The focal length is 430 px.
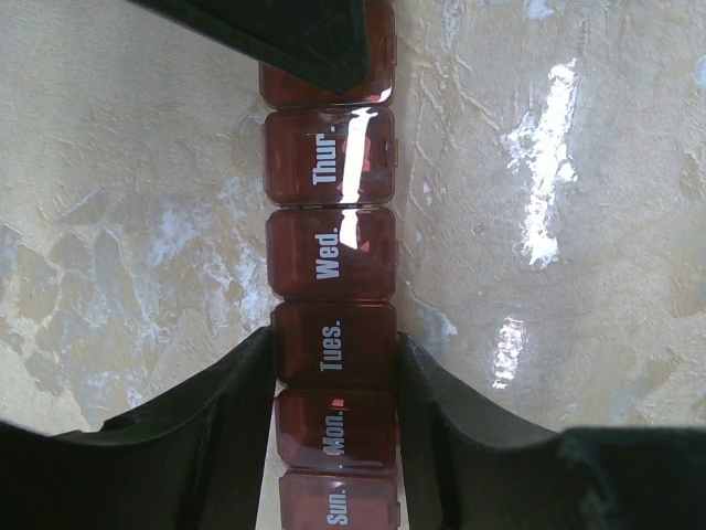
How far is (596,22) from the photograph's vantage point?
132mm

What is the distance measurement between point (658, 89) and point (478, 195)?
0.063 m

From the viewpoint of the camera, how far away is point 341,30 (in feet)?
0.327

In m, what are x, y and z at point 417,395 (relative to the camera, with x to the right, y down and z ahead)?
(0.013, 0.028, 0.094)

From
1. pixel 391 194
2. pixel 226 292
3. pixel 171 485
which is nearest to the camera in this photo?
pixel 171 485

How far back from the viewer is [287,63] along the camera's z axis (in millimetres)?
94

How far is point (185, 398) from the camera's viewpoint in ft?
0.274

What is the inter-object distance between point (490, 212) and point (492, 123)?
0.095 ft

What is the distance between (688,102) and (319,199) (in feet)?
0.387

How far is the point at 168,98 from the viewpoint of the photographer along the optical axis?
15.2 centimetres

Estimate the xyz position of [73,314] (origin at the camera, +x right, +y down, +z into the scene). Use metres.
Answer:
(-0.114, 0.018, 0.169)

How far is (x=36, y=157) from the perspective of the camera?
0.530ft

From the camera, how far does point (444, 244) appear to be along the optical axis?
14.7 cm

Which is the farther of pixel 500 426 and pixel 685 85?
pixel 685 85

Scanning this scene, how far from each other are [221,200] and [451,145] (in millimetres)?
83

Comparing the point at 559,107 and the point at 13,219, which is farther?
the point at 13,219

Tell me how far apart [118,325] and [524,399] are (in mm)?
155

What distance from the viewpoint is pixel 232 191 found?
15.4 cm

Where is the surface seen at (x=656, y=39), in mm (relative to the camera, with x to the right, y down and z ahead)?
(91, -70, 130)

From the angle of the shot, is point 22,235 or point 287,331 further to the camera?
point 22,235

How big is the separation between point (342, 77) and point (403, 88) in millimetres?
40

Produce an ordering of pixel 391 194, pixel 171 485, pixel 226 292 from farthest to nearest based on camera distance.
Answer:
pixel 226 292
pixel 391 194
pixel 171 485

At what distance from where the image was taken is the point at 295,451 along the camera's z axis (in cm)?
13.7
